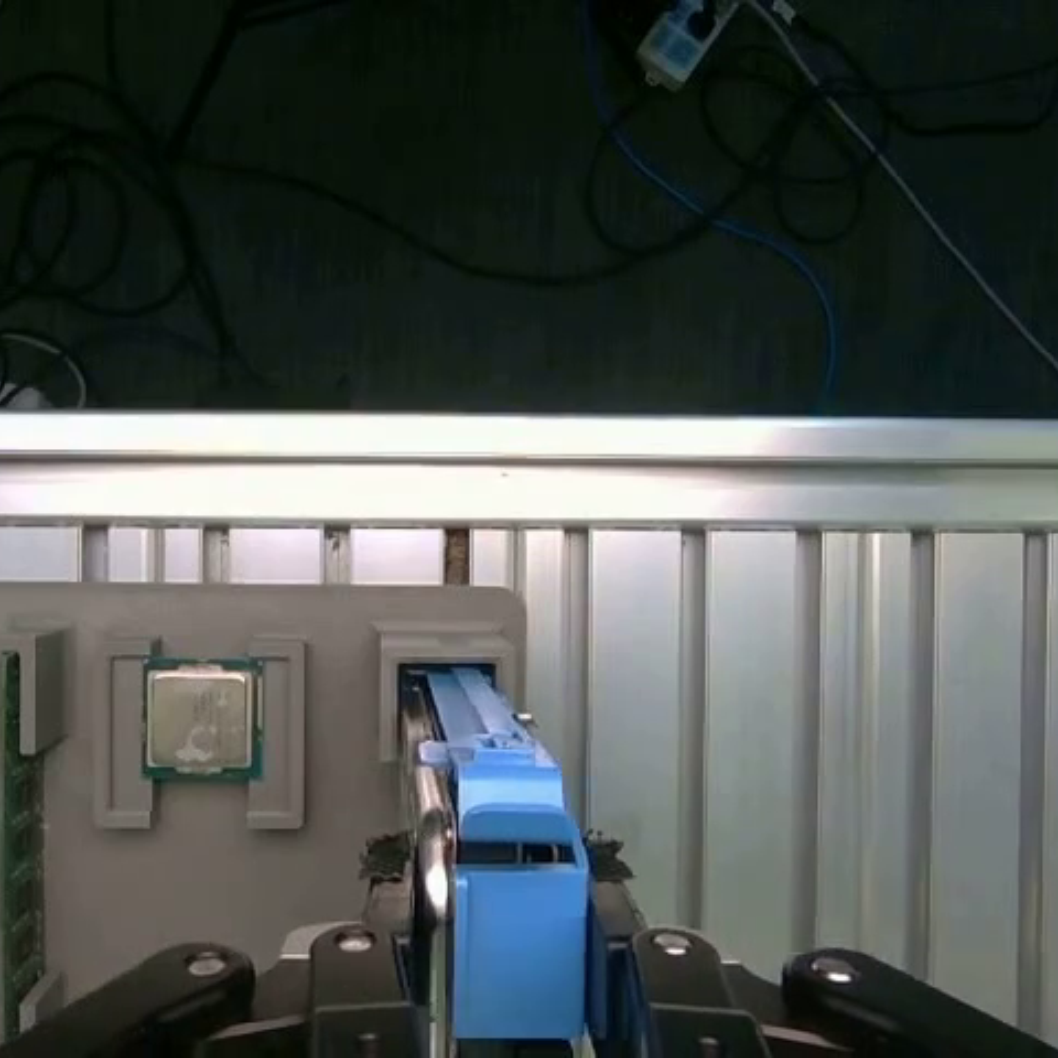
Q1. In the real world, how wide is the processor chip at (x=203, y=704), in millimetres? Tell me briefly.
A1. Measured across, the processor chip at (x=203, y=704) comes to 34 mm.

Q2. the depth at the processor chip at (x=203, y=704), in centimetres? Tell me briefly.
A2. Relative to the camera, the processor chip at (x=203, y=704) sits at a depth of 27 cm.

